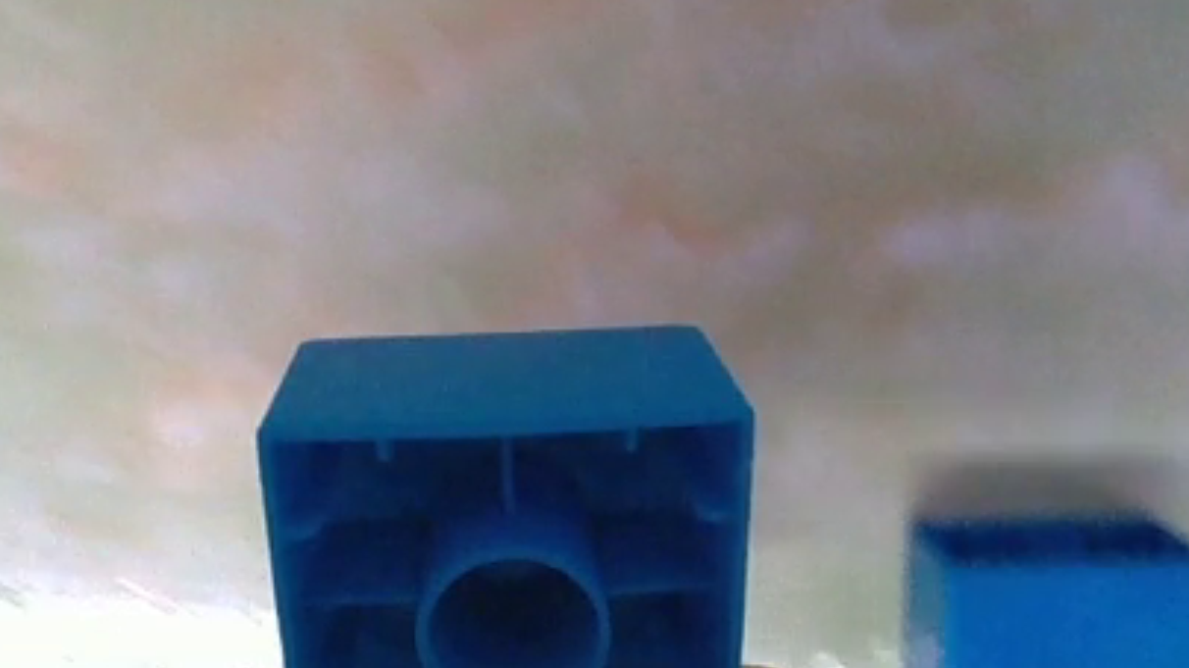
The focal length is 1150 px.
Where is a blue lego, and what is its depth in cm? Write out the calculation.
Position in the image: (507, 513)
Edges: (286, 659), (740, 659)
Size in pixels = 740 - 286 = 454 px
Actual size ≈ 3.0 cm
Depth = focal length · actual size / size in pixels = 1150 · 3.0 / 454 = 7.6 cm
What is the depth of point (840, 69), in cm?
14.0
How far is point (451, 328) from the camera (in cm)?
14.7
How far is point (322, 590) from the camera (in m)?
0.076
